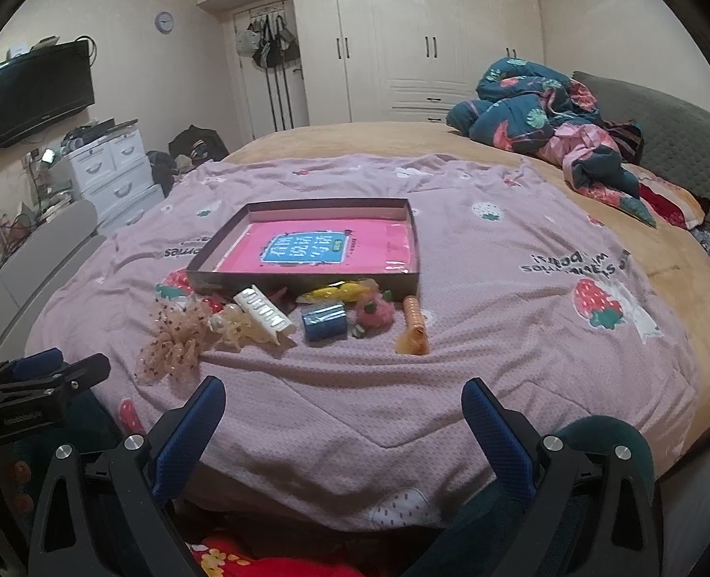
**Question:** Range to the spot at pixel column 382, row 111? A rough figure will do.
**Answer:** 237 centimetres

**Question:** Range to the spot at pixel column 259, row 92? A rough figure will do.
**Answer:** 274 centimetres

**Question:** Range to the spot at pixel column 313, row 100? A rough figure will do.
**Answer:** 234 centimetres

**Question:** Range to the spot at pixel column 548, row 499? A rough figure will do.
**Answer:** 4 centimetres

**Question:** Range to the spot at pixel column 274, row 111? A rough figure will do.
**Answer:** 291 centimetres

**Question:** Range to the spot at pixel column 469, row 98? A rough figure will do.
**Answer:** 217 centimetres

